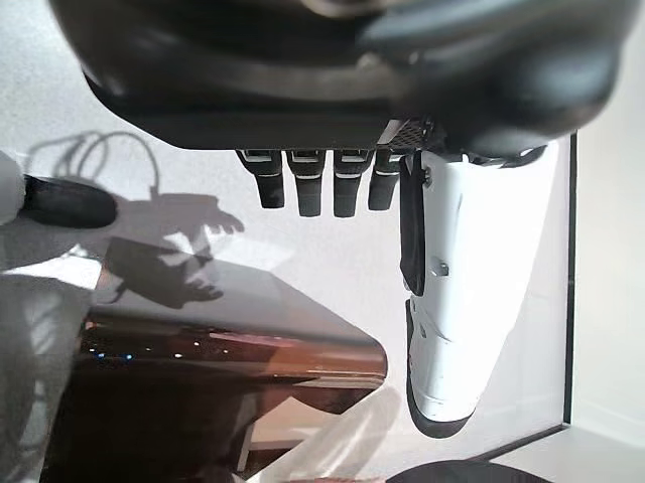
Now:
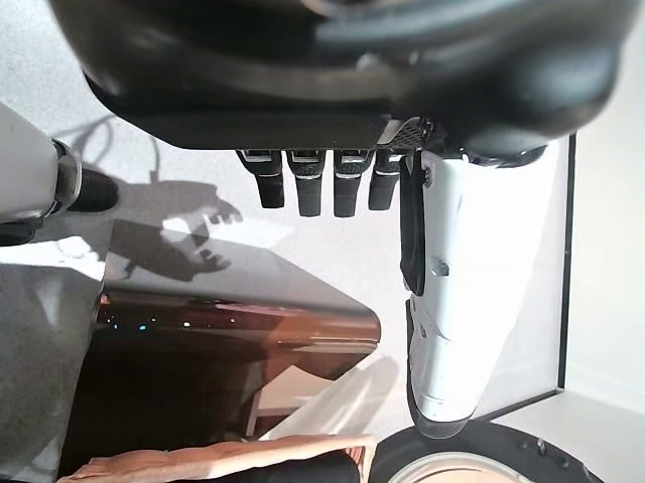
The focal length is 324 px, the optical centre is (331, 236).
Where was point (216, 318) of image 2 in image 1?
[208, 349]
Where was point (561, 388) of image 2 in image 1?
[567, 424]
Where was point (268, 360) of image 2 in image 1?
[263, 393]
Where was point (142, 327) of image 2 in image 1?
[129, 357]
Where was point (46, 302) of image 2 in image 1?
[33, 322]
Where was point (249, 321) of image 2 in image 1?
[243, 352]
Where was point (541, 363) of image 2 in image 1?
[546, 397]
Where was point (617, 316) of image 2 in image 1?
[624, 349]
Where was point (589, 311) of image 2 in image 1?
[594, 343]
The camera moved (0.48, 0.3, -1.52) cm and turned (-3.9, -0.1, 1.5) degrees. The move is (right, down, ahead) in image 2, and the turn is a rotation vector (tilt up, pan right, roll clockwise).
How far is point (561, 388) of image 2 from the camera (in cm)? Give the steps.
Same point in image 1: (567, 424)
Lens distortion: small
Corrected for the turn = (567, 424) rotated by (3.9, 0.1, -1.5) degrees = (564, 390)
Parallax in x = 564 - 561 = 3 px, too small to triangulate
Depth: about 149.7 cm
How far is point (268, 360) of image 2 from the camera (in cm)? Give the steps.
Same point in image 1: (263, 393)
Lens distortion: small
Corrected for the turn = (263, 393) rotated by (3.9, 0.1, -1.5) degrees = (269, 368)
Parallax in y = 368 - 360 = 8 px, too small to triangulate
Depth: about 29.5 cm
